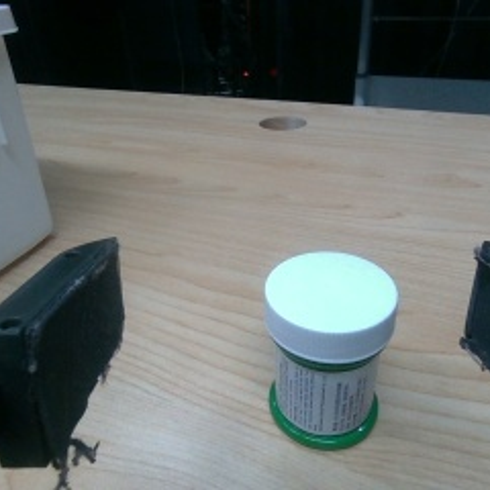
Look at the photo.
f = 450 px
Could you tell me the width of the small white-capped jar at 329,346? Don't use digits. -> three centimetres
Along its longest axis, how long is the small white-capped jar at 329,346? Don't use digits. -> seven centimetres
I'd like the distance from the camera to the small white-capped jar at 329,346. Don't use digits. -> twelve centimetres
